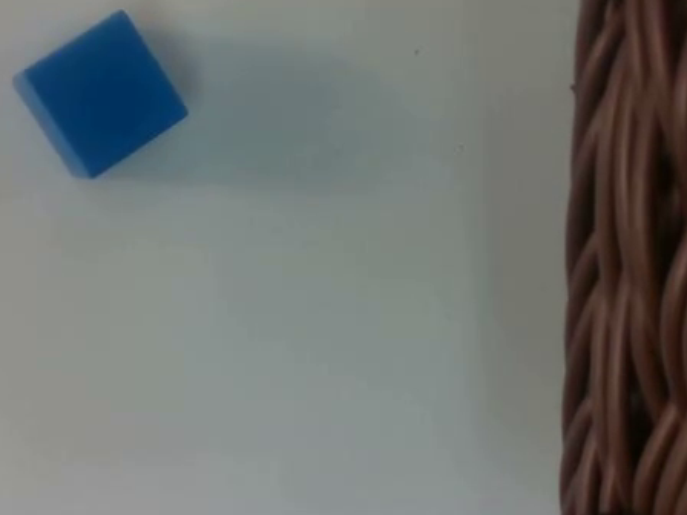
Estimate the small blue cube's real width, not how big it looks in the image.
For the small blue cube, the width is 3.5 cm.
